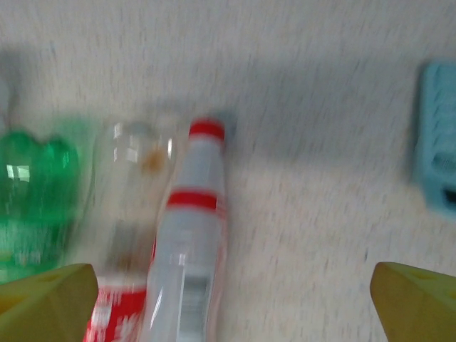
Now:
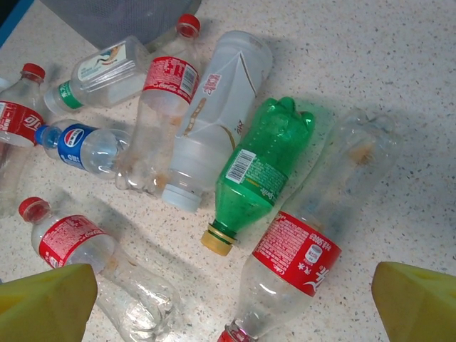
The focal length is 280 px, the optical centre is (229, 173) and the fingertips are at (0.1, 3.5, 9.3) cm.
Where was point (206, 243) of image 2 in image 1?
out of view
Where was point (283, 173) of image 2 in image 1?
[43, 220]
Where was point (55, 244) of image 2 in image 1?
out of view
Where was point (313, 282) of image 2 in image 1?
[116, 339]
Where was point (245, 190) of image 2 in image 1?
out of view
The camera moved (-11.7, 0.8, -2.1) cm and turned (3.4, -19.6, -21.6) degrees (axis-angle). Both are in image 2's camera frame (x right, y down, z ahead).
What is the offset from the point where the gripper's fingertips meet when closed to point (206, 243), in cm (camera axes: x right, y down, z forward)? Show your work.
In image 1: out of view, so can't triangulate
Estimated depth ≈ 25.8 cm
Right of the camera = (x − centre x) × depth / focal length = (206 − 229) × 25.8 / 280 = -2.1 cm
Down from the camera = (y − centre y) × depth / focal length = (243 − 173) × 25.8 / 280 = 6.5 cm
From the fingertips = (right, down, depth) − fingertips = (-2.1, 6.5, 25.8) − (0.1, 3.5, 9.3) = (-2.2, 3.0, 16.5) cm
Would closing now pinch that exact spot? no
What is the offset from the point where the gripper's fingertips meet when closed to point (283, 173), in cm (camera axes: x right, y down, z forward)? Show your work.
In image 1: (43, 220)
Lens distortion: small
Without the rotation = (43, 220) rotated by (-3.4, 19.6, 21.6) degrees = (151, 183)
Disparity in x = 151 − 283 = -132 px
Pixels from centre = 151 − 229 = -78 px
Depth = (focal length × move right − pixels from centre × move ahead) / disparity = (280 × (-11.7) − (-78) × (-2.1)) / (-132) = (-3276 − 163.8) / (-132) = -3439.8 / (-132) = 26.1 cm
Right of the camera = (x − centre x) × depth / focal length = (283 − 229) × 26.1 / 280 = 5.0 cm
Down from the camera = (y − centre y) × depth / focal length = (173 − 173) × 26.1 / 280 = 0.0 cm
From the fingertips = (right, down, depth) − fingertips = (5.0, 0.0, 26.1) − (0.1, 3.5, 9.3) = (4.9, -3.5, 16.8) cm
Would closing now pinch that exact spot? no
